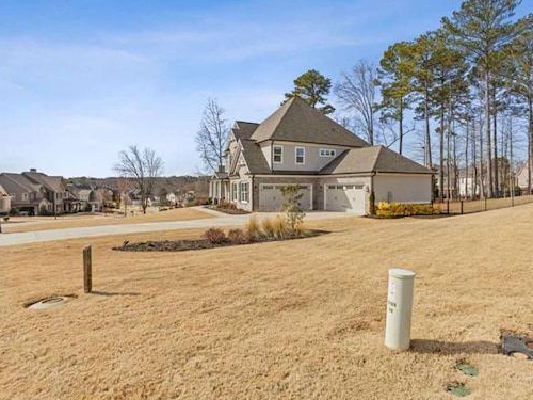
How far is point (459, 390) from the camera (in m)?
3.039
